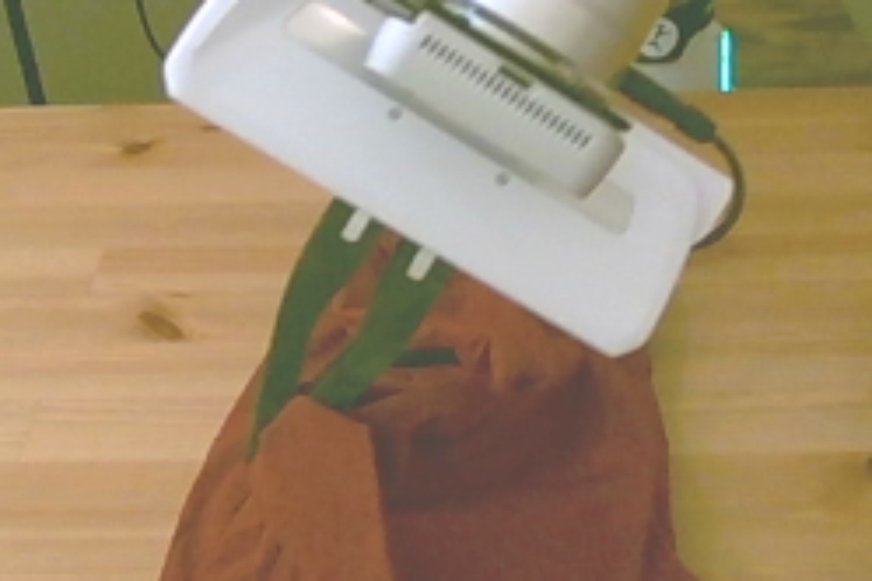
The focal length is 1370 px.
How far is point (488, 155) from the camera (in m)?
0.497
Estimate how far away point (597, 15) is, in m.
0.478
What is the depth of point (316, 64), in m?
0.487
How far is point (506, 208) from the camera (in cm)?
49.9
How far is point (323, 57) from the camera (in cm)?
48.7
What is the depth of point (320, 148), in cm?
49.0
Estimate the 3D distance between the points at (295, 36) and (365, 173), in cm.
5.4
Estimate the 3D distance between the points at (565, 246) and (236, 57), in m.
0.137
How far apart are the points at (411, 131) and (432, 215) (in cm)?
3.1
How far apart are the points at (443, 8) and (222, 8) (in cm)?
7.8
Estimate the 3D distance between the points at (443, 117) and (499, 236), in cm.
4.8
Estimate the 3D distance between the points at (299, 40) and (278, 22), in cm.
1.0
